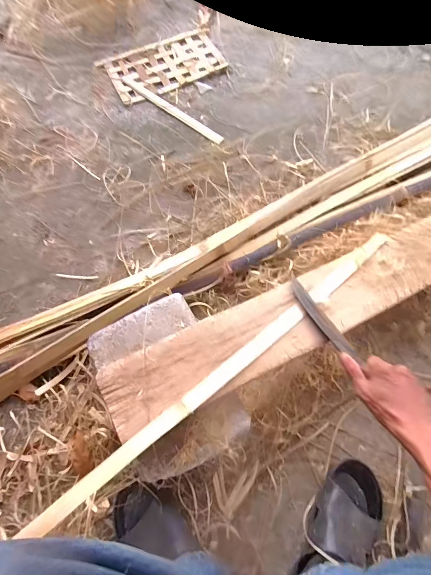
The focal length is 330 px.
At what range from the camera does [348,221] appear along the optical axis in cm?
72.6

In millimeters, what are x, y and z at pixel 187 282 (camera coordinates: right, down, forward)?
(-59, -11, 699)

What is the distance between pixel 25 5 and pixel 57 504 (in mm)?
1453

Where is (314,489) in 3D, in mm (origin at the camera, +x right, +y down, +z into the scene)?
(174, 355, 579)

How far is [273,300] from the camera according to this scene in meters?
0.591

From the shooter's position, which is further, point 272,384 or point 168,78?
point 168,78

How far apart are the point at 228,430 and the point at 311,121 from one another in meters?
0.824

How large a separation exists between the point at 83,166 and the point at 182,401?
0.688m

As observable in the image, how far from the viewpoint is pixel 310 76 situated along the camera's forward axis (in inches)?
39.24

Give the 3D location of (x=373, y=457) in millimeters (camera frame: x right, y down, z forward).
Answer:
(284, 307, 595)

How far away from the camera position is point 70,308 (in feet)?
2.164

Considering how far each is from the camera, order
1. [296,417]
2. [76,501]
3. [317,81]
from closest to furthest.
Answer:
[76,501] → [296,417] → [317,81]

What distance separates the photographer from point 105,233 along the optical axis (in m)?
0.806

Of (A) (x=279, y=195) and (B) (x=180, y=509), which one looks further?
(A) (x=279, y=195)

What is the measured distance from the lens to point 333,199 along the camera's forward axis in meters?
0.772

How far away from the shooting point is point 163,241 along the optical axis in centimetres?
78.7

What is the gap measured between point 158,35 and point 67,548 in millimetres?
1324

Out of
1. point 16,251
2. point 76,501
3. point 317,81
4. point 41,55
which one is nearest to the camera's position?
point 76,501

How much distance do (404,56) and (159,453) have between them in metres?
1.257

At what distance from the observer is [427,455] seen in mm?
391

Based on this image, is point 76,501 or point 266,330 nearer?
point 76,501

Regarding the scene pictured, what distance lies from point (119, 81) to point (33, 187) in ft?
1.412

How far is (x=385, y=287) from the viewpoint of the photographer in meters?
0.609
